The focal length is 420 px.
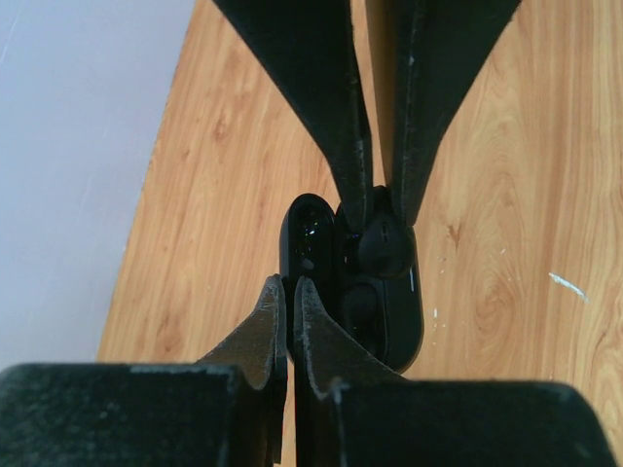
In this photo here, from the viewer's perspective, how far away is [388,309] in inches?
5.37

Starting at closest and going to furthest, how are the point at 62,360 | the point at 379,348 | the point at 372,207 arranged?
the point at 372,207
the point at 379,348
the point at 62,360

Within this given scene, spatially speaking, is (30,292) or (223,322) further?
(30,292)

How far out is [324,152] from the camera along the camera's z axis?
0.293 feet

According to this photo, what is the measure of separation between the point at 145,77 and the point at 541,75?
1.867ft

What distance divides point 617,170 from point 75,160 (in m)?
0.634

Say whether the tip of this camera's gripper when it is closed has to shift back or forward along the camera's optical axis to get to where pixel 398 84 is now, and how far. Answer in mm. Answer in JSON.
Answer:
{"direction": "back", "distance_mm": 75}

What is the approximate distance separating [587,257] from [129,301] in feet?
1.860

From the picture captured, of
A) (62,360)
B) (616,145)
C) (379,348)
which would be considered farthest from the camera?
(62,360)

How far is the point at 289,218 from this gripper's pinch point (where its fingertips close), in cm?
2.4

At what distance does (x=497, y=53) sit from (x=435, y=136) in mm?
403

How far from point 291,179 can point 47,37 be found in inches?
15.15

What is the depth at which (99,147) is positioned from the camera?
0.616 metres

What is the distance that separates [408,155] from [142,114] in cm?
67.8

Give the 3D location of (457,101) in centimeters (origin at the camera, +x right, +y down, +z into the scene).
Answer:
(2.7, -2.5, 7.9)

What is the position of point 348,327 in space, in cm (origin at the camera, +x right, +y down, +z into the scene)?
(1.2, 3.0, 13.6)

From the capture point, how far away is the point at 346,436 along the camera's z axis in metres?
0.033

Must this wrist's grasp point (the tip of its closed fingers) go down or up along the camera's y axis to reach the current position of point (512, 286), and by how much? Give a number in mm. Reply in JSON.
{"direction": "down", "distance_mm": 26}

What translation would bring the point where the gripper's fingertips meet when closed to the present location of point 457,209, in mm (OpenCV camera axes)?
(143, -41, 251)

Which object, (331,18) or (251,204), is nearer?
(331,18)

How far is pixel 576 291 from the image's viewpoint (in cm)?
33.3

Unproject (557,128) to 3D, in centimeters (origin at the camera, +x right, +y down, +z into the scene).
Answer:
(21.5, -9.1, 37.4)

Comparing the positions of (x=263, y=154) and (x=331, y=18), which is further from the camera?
(x=263, y=154)

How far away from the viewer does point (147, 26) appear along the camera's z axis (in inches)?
26.54

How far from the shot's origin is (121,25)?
637mm

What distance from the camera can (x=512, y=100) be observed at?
1.317 ft

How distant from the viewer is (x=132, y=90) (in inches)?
25.91
